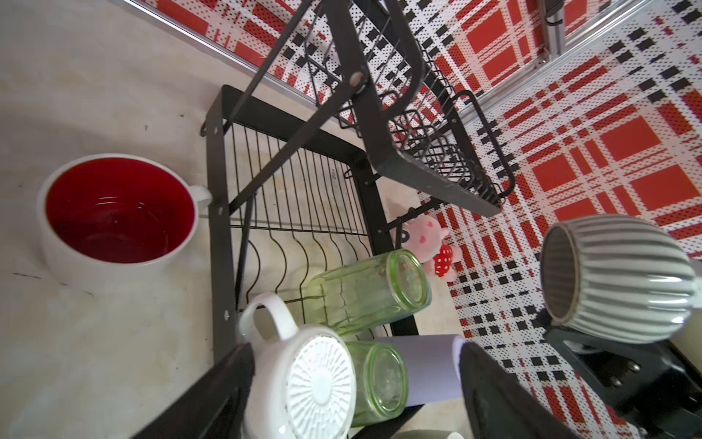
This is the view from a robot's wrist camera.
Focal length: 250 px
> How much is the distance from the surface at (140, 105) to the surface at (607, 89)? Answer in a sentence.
A string stretched from the surface at (140, 105) to the surface at (607, 89) would measure 88.3 centimetres.
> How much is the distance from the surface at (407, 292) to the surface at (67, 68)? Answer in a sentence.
A string stretched from the surface at (407, 292) to the surface at (67, 68) would measure 40.4 centimetres.
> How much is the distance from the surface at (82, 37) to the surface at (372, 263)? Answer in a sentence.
A string stretched from the surface at (82, 37) to the surface at (372, 263) would measure 39.0 centimetres.
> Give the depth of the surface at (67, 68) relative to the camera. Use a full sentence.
The distance between the camera and the surface at (67, 68) comes out to 24.7 centimetres.
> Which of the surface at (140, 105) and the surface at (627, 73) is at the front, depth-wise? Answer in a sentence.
Of the surface at (140, 105) and the surface at (627, 73), the lower depth value goes to the surface at (140, 105).
